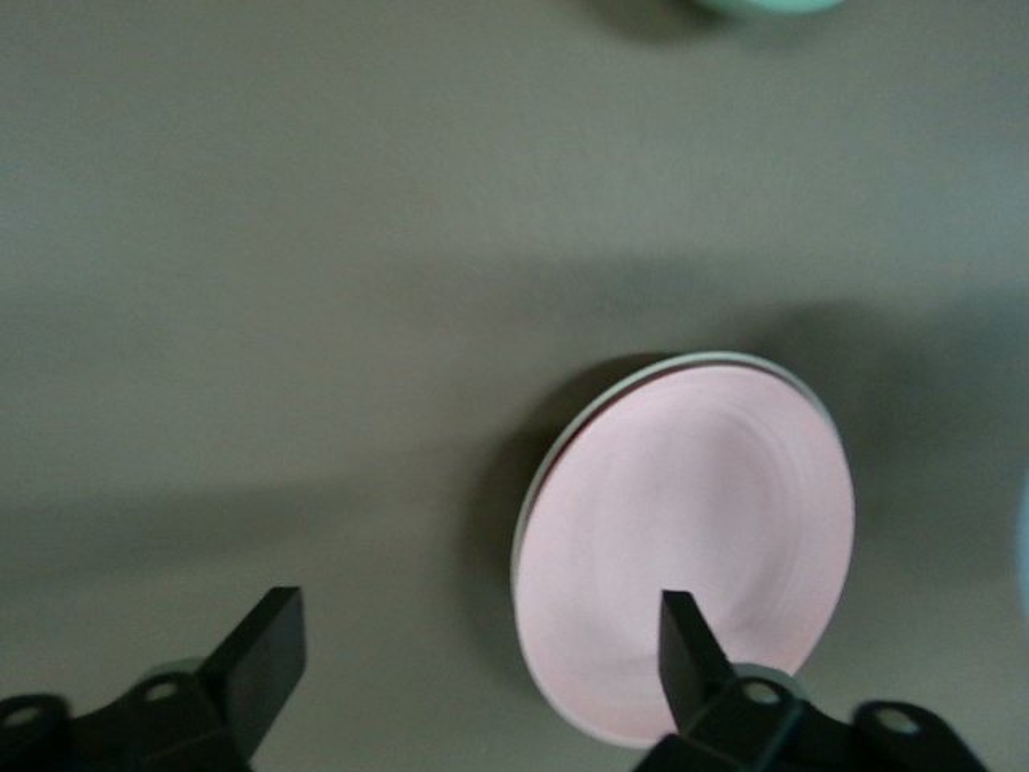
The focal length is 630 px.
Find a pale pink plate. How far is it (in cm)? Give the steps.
Position in the image: (698, 481)
Edge pixels: (516, 621), (845, 458)
Apparent span = √((845 − 516)² + (621 − 458)²) = 367 px
Real span ≈ 18.4 cm
Distance = focal length × real span / apparent span = 630 × 18.4 / 367 = 31.6 cm
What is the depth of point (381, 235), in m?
0.260
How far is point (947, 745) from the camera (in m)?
0.093
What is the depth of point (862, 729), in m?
0.097
